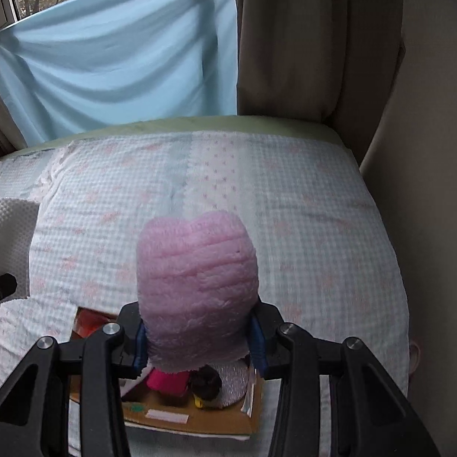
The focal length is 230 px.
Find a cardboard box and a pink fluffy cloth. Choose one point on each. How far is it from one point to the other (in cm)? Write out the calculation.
Cardboard box: pixel (216, 418), depth ≈ 26.5 cm
Pink fluffy cloth: pixel (197, 278), depth ≈ 8.8 cm
Offset across the image ≈ 28.4 cm
Depth offset = 26.5 - 8.8 = 17.7 cm
Distance = √(offset across the image² + depth offset²) = √(28.4² + 17.7²) = 33.5 cm
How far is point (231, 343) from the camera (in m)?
0.097
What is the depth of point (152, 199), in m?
0.577
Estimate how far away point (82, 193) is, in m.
0.619
